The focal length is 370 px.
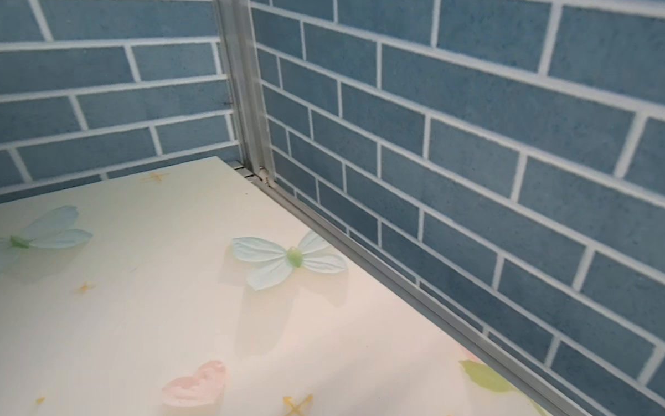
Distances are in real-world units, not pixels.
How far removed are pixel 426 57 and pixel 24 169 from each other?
1.423 ft

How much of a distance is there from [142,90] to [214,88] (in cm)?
8.2

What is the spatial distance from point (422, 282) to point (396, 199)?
0.299 ft

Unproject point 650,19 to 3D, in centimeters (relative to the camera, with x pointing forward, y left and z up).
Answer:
(16.8, -16.0, 9.0)

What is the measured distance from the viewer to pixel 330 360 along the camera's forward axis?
0.268 meters

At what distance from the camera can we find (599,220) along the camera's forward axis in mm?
214

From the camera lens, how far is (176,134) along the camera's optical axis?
55.0 centimetres

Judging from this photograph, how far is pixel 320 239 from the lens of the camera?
0.394 metres

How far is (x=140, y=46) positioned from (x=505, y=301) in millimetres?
477

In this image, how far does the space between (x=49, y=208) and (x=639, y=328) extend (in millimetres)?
552

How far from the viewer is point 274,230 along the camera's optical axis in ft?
1.347

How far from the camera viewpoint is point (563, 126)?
0.718 feet

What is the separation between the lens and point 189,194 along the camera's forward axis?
48.0 cm

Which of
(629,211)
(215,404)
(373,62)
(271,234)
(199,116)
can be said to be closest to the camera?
(629,211)

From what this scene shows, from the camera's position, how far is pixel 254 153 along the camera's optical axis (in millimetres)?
597

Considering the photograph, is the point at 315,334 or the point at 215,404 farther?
the point at 315,334

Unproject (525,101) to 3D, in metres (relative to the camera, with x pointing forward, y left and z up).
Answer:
(0.237, -0.130, 0.067)

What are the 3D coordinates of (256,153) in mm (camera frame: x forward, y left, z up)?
(597, 103, 71)

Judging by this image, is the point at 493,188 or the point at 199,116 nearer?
the point at 493,188

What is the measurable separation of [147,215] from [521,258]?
377 millimetres

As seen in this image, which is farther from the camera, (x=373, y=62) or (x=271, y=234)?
(x=271, y=234)

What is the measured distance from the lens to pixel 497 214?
0.283 meters

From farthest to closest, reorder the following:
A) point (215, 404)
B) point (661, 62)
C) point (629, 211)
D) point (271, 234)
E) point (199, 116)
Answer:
point (199, 116), point (271, 234), point (215, 404), point (629, 211), point (661, 62)
